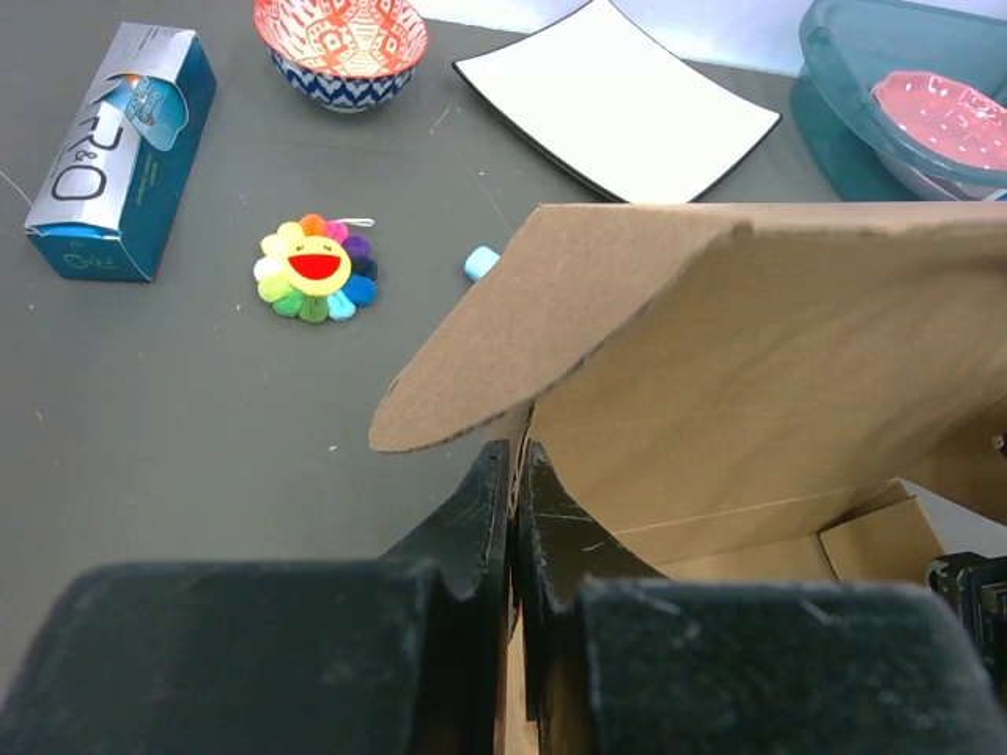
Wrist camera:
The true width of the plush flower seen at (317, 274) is 7 centimeters.
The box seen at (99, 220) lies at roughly 32 centimeters from the camera.
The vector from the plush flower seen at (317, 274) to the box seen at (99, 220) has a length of 11 centimeters.
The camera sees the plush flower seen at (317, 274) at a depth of 36 centimeters.
